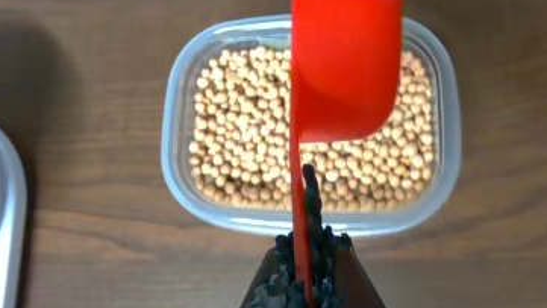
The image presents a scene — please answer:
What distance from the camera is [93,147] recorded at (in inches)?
14.60

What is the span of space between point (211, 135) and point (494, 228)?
0.591 feet

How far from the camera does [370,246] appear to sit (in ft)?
1.03

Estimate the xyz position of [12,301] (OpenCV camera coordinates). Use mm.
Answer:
(-178, 100, 353)

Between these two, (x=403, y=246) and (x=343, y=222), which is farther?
(x=403, y=246)

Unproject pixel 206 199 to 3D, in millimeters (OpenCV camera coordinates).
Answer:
(-36, 25, 278)

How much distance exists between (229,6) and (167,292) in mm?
206

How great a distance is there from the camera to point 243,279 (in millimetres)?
330

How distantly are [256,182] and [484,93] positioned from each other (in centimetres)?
15.9

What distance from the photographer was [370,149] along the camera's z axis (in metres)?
0.27

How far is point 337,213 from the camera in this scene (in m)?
0.26

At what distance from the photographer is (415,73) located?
268 mm

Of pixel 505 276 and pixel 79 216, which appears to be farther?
pixel 79 216

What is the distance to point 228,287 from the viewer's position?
33.2 cm

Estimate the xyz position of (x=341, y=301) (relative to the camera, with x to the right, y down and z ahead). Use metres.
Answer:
(0.010, 0.021, 0.071)

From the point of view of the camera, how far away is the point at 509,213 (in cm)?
29.7

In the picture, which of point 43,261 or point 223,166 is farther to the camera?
point 43,261

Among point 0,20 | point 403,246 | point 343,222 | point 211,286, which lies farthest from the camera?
point 0,20

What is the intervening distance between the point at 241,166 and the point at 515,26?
20.3 centimetres

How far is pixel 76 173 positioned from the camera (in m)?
0.37

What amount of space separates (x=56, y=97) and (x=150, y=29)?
0.296ft

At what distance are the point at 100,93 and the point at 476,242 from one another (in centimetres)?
28.4

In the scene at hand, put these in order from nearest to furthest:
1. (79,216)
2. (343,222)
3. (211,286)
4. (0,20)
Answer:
(343,222) → (211,286) → (79,216) → (0,20)
